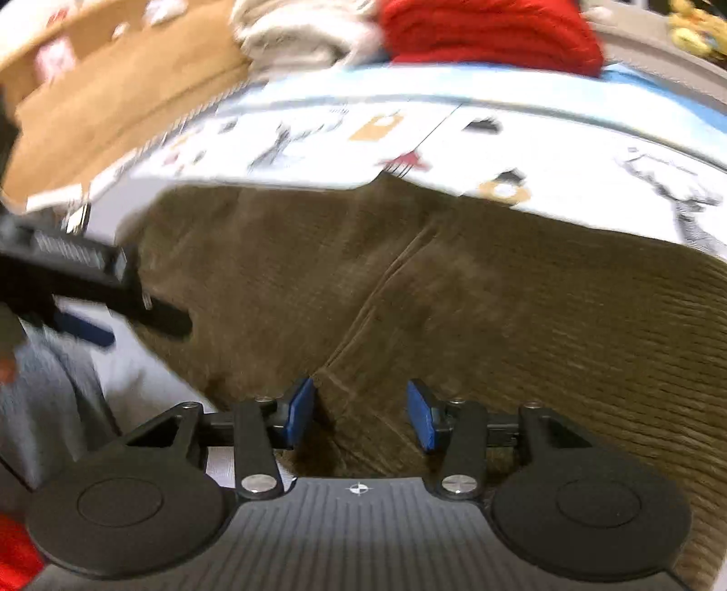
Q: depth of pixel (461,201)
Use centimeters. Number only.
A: 27.0
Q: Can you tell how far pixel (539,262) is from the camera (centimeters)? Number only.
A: 21.7
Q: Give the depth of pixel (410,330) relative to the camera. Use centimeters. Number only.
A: 22.0
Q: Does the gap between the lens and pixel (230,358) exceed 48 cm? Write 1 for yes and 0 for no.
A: 0
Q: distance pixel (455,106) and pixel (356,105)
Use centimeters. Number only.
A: 20.2
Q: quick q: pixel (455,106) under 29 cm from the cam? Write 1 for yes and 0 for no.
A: 0
